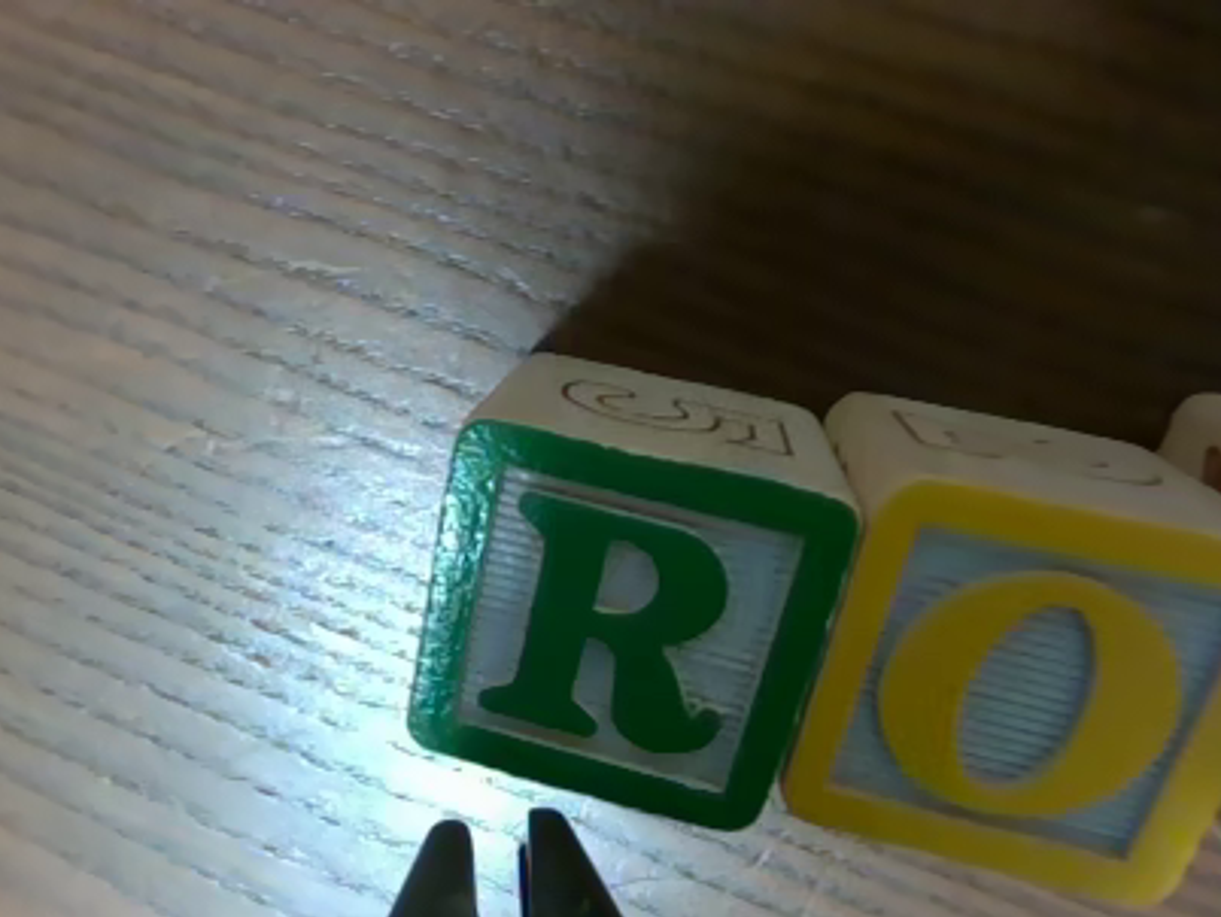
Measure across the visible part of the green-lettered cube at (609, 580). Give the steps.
Physical size ≈ 3.0 cm
Edges: (439, 538), (825, 634)
Apparent size = √((825 - 439)² + (634 - 538)²) = 398 px
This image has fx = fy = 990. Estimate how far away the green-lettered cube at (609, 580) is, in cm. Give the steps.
Distance from the camera = focal length · physical size / apparent size = 990 · 3.0 / 398 = 7.5 cm
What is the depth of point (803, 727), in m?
0.08
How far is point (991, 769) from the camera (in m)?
0.07
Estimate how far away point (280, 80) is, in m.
0.10
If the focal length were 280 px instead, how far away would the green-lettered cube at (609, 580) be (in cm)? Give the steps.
Distance from the camera = focal length · physical size / apparent size = 280 · 3.0 / 398 = 2.1 cm
